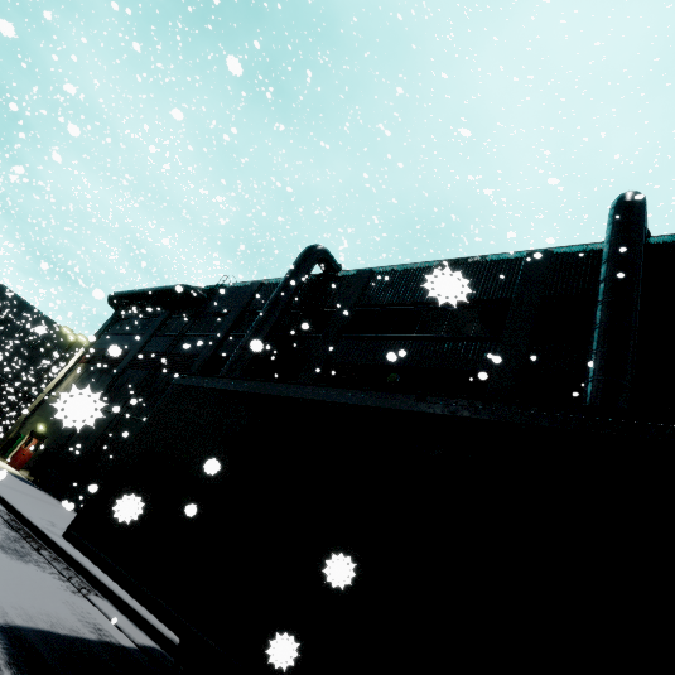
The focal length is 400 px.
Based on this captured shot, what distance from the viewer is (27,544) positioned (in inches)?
397

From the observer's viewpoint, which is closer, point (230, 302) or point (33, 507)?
point (33, 507)

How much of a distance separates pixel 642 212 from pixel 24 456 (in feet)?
111

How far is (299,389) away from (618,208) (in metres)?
12.4

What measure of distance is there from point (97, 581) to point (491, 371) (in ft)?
38.7

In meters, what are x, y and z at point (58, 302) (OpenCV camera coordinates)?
(-12.15, -1.50, 18.30)

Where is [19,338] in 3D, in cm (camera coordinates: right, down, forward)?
(-3819, 27, 5037)

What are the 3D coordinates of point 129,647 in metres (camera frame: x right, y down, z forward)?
(-3.41, 5.11, 6.52)

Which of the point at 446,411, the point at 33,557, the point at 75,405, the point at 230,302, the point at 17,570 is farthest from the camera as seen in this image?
the point at 230,302

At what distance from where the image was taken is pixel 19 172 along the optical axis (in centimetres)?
654

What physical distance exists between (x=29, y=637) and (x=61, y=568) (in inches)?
174

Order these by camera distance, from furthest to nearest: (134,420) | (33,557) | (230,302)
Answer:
1. (230,302)
2. (134,420)
3. (33,557)

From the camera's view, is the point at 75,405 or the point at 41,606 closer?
the point at 75,405

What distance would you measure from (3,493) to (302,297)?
14.3 metres

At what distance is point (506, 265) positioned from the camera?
15720mm

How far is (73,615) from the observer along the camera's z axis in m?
6.84

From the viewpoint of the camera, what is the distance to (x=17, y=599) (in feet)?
20.9

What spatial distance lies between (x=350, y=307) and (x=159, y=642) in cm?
1398

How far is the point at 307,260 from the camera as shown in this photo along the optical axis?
20.4 m

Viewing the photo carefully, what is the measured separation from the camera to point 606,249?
459 inches

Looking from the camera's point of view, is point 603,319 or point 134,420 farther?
point 134,420

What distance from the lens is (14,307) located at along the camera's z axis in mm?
49982

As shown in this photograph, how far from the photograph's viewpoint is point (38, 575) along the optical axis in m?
8.04
